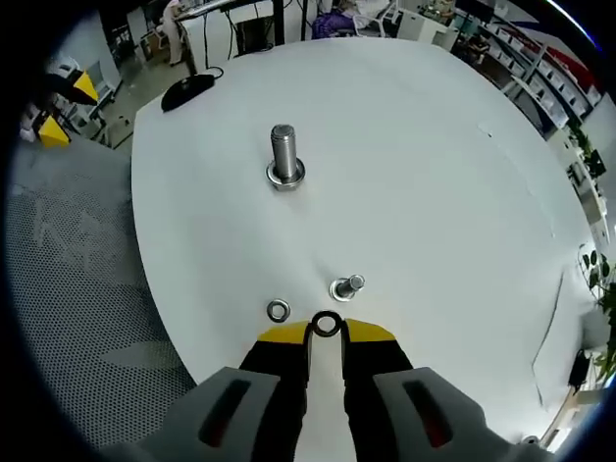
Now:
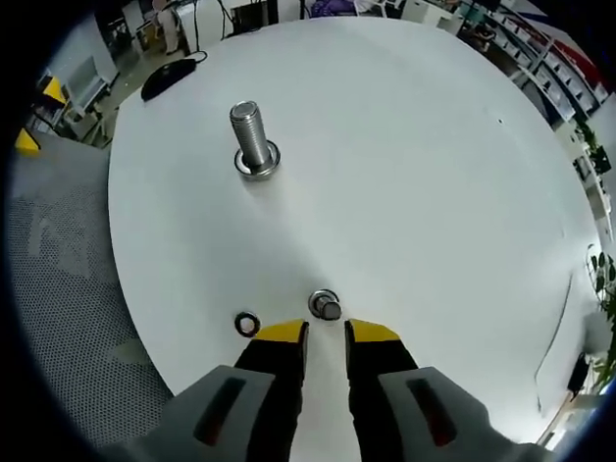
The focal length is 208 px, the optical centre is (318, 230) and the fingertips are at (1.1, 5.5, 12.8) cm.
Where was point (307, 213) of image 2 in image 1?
[328, 219]
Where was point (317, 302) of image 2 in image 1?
[340, 294]
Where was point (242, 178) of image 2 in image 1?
[272, 187]
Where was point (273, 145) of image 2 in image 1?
[299, 162]
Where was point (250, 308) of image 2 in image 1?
[280, 296]
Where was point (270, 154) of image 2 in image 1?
[297, 169]
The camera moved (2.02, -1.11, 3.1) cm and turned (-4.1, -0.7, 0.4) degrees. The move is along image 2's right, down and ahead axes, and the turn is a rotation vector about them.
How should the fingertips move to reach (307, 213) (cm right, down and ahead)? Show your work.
In image 1: (328, 219)
Lens distortion: small
Without the rotation = (328, 219) rotated by (4.1, 0.7, -0.4) degrees = (330, 204)
Shift in x = 330 - 307 = 23 px
Pixels from centre = 330 - 318 = 12 px
Depth = (focal length * move right - pixels from centre * move ahead) / shift = (208 * 2.02 - 12 * 3.1) / 23 = (420.16 - 37.2) / 23 = 382.96 / 23 = 16.7 cm
Right of the camera = (x - centre x) * depth / focal length = (307 - 318) * 16.7 / 208 = -0.9 cm
Down from the camera = (y - centre y) * depth / focal length = (213 - 230) * 16.7 / 208 = -1.4 cm
From the fingertips = (right, down, depth) - fingertips = (-0.9, -1.4, 16.7) - (1.1, 5.5, 12.8) = (-2.0, -6.9, 3.9) cm
Between the fingers? no
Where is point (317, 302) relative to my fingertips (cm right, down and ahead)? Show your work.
In image 1: (340, 294)
Lens distortion: small
Without the rotation = (340, 294) rotated by (4.1, 0.7, -0.4) degrees = (343, 278)
Shift in x = 343 - 317 = 26 px
Pixels from centre = 343 - 318 = 25 px
Depth = (focal length * move right - pixels from centre * move ahead) / shift = (208 * 2.02 - 25 * 3.1) / 26 = (420.16 - 77.5) / 26 = 342.66 / 26 = 13.2 cm
Right of the camera ≈ -0.1 cm
Down from the camera ≈ 4.8 cm
From the fingertips = (right, down, depth) - fingertips = (-0.1, 4.8, 13.2) - (1.1, 5.5, 12.8) = (-1.2, -0.7, 0.4) cm
Between the fingers? yes
